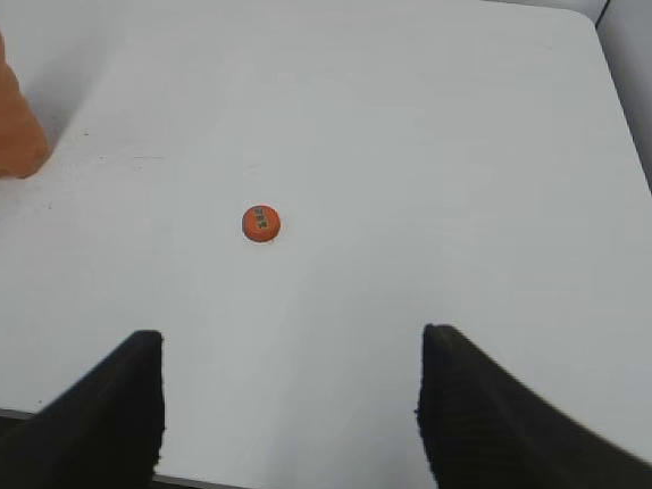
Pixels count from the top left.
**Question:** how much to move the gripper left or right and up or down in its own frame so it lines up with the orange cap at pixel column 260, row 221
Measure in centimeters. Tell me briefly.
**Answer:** Move 2.1 cm left and 7.9 cm down.

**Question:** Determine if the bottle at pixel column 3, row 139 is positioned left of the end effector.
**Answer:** Yes

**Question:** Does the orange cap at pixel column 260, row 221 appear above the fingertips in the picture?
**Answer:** Yes.

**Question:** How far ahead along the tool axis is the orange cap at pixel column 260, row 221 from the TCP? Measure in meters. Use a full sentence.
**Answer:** Along where the gripper points, the separation between its tips and the orange cap at pixel column 260, row 221 is 0.293 m.

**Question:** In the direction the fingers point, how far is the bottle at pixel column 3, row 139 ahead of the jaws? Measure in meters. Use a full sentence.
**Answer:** The bottle at pixel column 3, row 139 lies ahead of the gripper tips, along the gripper axis, by 0.329 m.

